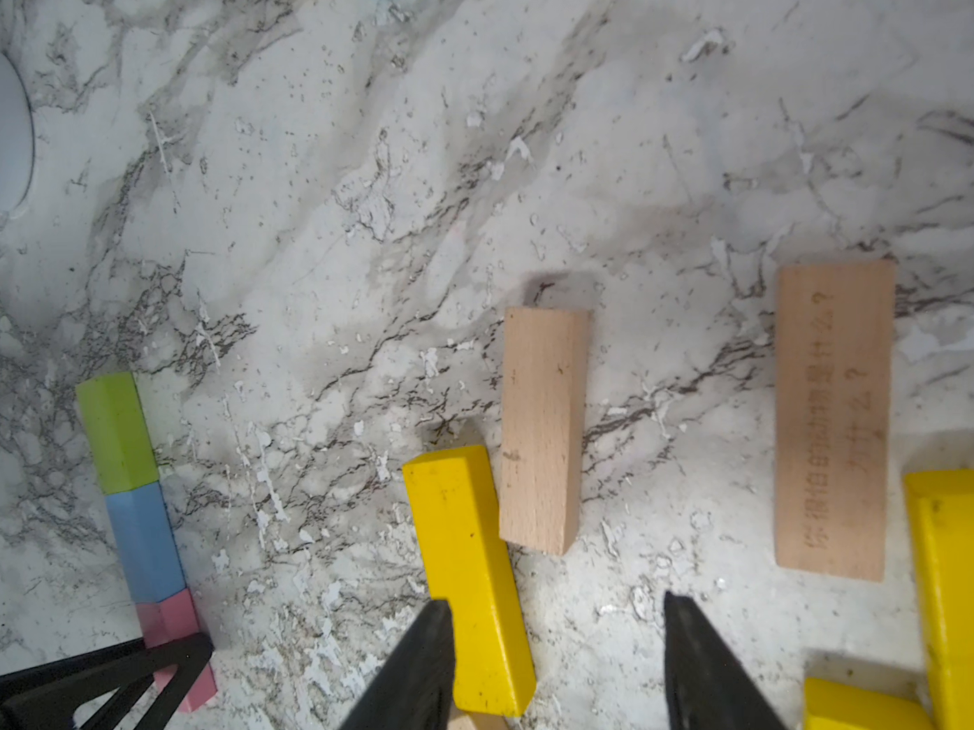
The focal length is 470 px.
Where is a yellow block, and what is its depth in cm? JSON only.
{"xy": [452, 494], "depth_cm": 16.7}
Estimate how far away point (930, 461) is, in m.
0.123
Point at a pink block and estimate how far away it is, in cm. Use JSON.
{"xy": [168, 619], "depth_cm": 25.8}
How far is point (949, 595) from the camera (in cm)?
11.3
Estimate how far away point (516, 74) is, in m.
0.154
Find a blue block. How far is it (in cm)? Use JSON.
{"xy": [144, 543], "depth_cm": 25.6}
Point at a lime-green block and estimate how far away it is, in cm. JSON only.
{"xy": [107, 395], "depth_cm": 25.2}
